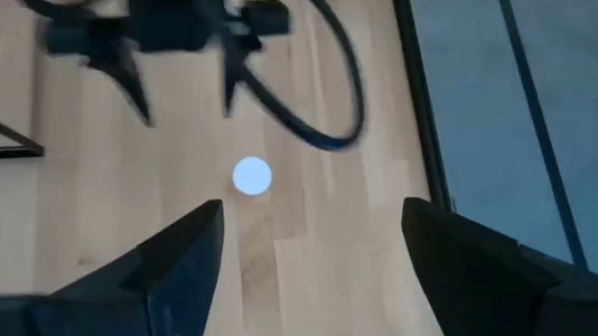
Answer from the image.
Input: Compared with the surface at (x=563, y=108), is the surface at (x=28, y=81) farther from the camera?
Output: Nope
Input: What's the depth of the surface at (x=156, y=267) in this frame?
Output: ~6.5 cm
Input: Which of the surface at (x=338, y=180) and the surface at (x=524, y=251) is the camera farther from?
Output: The surface at (x=338, y=180)
